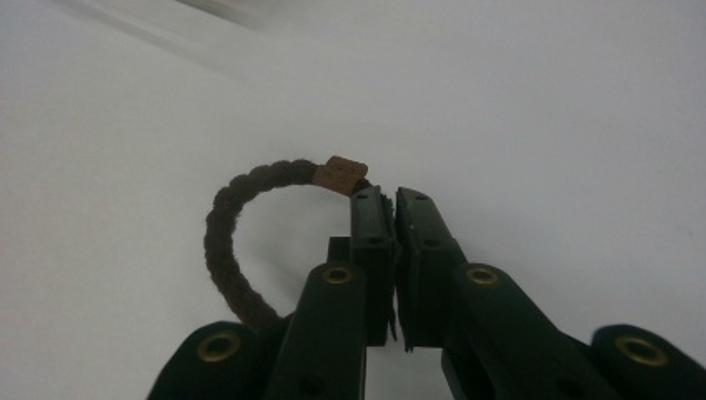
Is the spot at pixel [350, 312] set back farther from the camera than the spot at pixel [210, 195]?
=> Nope.
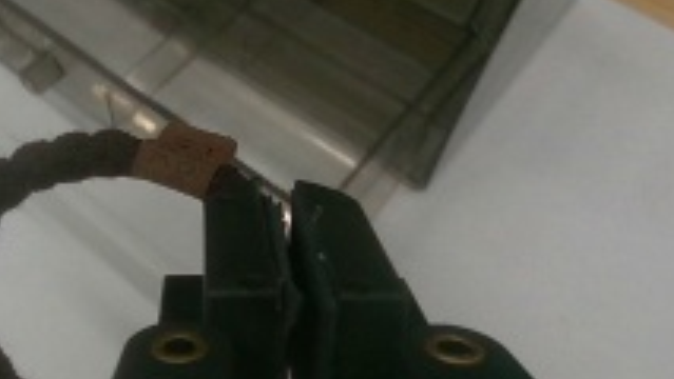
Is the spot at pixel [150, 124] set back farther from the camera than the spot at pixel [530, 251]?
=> Nope.
